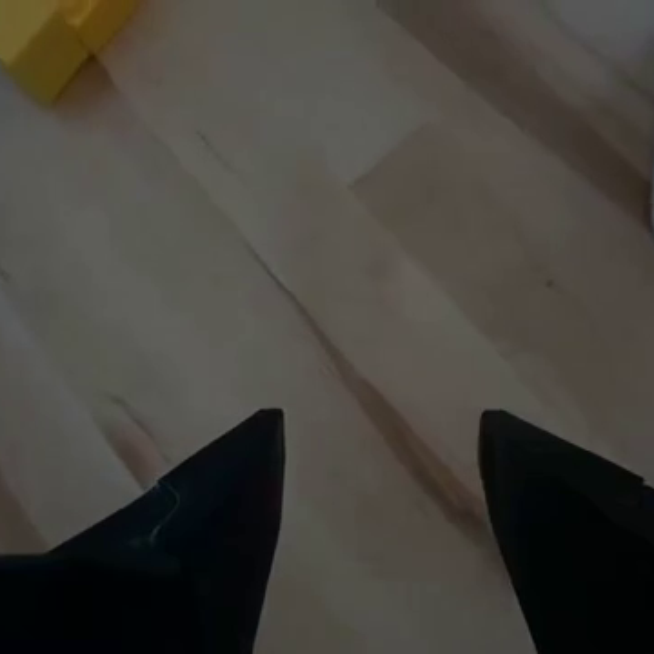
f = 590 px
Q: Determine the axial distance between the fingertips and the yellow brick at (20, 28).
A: 162 mm in the pointing direction.
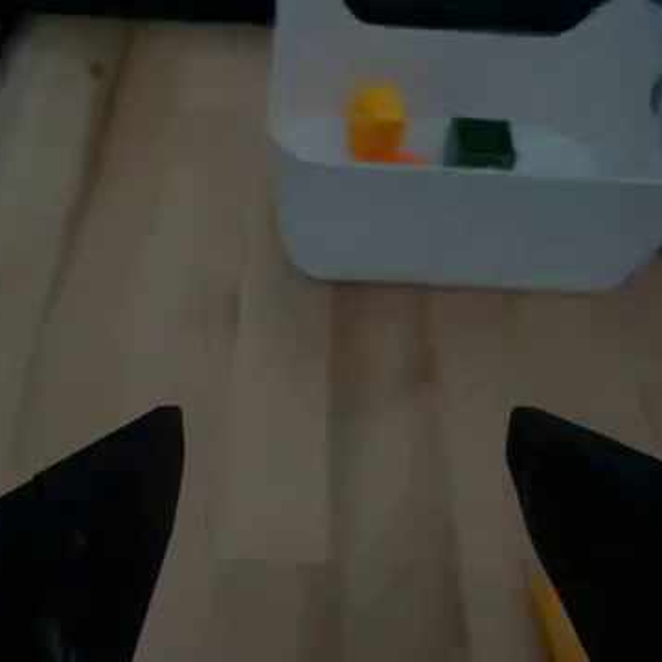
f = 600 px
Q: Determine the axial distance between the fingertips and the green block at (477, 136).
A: 234 mm in the pointing direction.
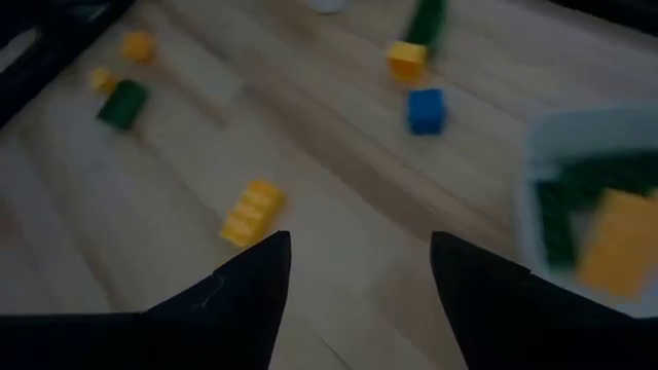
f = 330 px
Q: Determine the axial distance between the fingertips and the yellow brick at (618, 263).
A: 81 mm in the pointing direction.
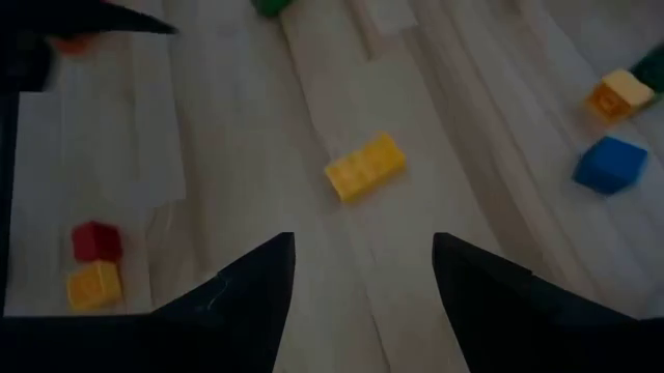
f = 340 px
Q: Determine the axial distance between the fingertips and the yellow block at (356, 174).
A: 173 mm in the pointing direction.
